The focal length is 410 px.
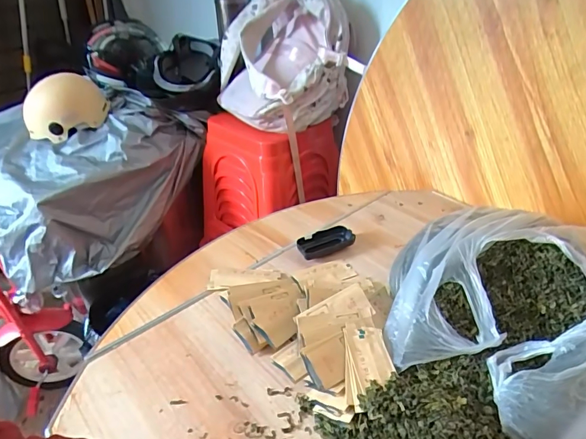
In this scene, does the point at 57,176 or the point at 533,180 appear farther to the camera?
the point at 57,176

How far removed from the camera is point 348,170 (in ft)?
3.763

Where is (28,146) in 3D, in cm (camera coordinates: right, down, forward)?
(-76.5, -21.1, 119.7)

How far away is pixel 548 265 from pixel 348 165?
2.094 feet

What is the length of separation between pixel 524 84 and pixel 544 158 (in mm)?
146

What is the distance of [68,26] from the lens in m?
2.044

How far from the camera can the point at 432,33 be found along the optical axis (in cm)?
84.9

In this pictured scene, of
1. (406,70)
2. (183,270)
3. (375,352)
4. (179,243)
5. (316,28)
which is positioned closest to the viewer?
(375,352)

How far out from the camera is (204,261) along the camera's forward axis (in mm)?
761

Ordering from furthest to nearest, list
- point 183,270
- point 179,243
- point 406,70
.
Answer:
point 179,243 → point 406,70 → point 183,270

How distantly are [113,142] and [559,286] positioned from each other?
109.9cm

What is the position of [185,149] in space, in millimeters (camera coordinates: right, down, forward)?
(-335, -219, 1292)

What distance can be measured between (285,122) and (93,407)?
0.823 meters

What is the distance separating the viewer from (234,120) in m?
1.192

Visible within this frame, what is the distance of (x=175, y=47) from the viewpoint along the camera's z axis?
1.384m

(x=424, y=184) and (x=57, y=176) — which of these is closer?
(x=424, y=184)

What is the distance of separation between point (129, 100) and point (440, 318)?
112.1 cm

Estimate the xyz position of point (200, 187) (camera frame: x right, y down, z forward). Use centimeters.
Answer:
(-29.8, -10.4, 133.3)

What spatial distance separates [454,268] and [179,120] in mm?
1022

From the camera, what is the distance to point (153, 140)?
4.002 ft

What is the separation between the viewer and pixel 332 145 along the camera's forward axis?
124.4cm

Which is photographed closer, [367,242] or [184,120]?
[367,242]

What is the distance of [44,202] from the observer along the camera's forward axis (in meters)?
1.048
